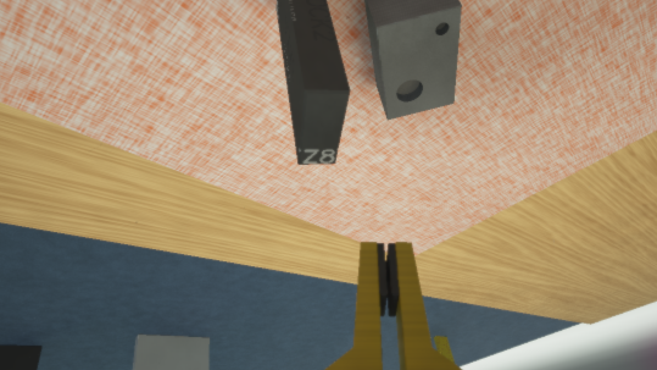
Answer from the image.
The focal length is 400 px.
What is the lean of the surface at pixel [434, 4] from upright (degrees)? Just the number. 0
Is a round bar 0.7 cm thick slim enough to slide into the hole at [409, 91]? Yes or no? Yes
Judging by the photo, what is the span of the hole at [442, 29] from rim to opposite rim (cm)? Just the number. 0.7
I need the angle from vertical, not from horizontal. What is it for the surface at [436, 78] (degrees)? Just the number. 90
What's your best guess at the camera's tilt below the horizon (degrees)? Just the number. 37
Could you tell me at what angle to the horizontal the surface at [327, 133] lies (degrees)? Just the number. 0
